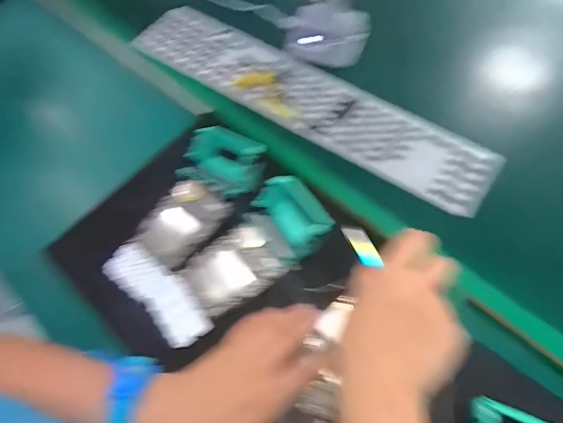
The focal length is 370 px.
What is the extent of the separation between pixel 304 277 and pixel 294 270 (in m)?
0.012

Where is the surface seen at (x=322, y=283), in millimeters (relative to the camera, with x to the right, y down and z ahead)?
(40, 70, 368)

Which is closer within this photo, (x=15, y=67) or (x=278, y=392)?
(x=278, y=392)

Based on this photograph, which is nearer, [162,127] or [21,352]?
[21,352]

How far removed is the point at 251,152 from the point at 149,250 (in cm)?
14.8

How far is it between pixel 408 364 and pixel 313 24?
0.425 meters

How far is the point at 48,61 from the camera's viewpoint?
0.579 m

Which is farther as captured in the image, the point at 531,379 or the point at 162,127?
the point at 162,127

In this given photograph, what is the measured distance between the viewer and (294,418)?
32.5 cm

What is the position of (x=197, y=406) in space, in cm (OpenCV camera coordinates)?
(-6.4, 14.8, 28.4)

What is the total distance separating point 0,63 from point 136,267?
45.7cm

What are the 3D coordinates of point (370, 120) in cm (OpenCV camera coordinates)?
(10.7, -10.9, 45.0)

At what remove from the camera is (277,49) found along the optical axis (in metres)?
0.515

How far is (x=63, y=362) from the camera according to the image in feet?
1.017

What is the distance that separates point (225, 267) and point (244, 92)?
234 mm

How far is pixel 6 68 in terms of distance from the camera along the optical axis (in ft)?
1.933

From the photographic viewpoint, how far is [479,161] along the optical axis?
41.7cm

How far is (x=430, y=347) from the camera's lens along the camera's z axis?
260 millimetres

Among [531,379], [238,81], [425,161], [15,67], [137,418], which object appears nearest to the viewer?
[137,418]

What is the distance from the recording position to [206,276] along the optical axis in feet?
1.222

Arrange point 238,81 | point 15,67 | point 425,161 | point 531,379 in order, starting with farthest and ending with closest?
1. point 15,67
2. point 238,81
3. point 425,161
4. point 531,379

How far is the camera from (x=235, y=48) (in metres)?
0.513

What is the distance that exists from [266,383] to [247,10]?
495 millimetres
